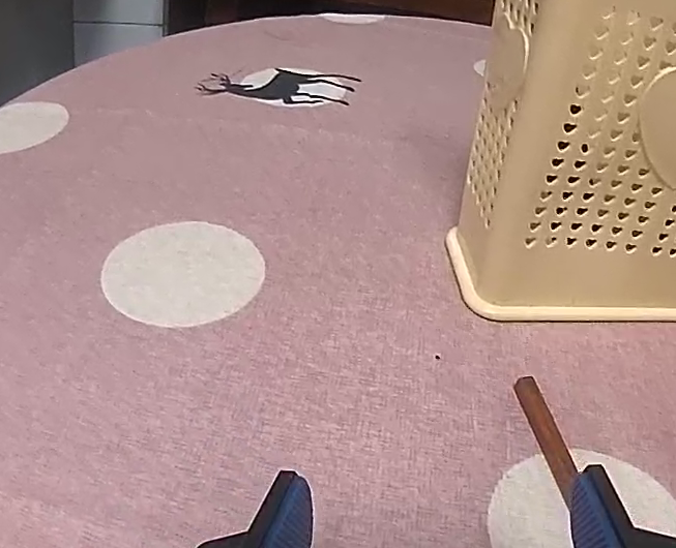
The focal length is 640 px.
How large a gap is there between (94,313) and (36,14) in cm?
76.1

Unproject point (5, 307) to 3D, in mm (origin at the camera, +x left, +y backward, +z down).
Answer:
(138, -236, 11)

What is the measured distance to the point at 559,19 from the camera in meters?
0.17

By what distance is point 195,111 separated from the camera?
0.38 metres

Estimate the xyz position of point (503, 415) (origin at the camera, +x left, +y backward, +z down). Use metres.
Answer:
(-0.057, -0.212, 0.049)

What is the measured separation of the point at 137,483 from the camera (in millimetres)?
182

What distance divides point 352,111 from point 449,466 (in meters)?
0.26

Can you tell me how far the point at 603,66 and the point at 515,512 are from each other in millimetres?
144

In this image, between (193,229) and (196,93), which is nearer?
(193,229)

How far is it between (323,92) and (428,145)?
0.09 metres

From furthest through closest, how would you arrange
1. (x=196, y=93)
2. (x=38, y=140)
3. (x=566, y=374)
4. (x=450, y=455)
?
(x=196, y=93), (x=38, y=140), (x=566, y=374), (x=450, y=455)

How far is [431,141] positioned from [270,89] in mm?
117

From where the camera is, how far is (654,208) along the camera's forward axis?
0.22m

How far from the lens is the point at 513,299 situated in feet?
0.81

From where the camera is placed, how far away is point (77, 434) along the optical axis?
193 millimetres

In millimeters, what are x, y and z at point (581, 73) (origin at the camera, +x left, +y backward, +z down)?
(-74, -183, -65)

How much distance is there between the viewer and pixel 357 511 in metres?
0.18

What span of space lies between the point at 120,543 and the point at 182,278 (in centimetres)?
11.9

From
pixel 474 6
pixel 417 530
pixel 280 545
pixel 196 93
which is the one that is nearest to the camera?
pixel 280 545

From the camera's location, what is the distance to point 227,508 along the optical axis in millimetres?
178

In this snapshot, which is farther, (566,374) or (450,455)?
(566,374)

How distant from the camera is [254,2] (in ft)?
2.66

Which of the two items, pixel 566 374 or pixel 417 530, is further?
pixel 566 374
